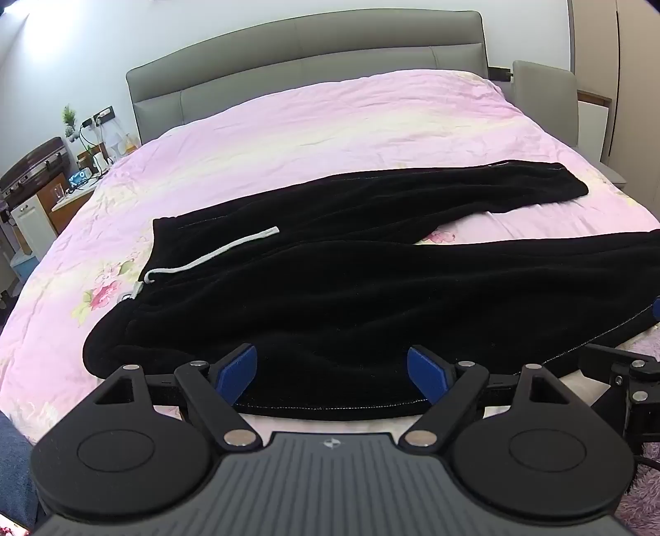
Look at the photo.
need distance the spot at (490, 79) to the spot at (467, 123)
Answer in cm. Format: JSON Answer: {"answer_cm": 90.1}
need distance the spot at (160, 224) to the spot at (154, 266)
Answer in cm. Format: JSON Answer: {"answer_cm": 11.7}
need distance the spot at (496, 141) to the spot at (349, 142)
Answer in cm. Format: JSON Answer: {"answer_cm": 38.5}
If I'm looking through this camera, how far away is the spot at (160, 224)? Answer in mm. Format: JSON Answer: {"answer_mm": 515}
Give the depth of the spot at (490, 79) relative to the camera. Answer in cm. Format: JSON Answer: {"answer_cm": 122.8}
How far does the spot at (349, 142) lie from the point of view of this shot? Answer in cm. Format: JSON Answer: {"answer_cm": 71.9}
